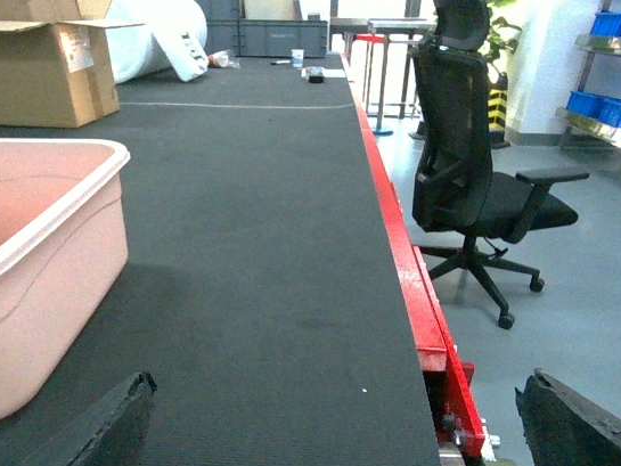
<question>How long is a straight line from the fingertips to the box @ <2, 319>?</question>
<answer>0.300m</answer>
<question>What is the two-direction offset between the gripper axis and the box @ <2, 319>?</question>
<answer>left 0.213m and down 0.109m</answer>
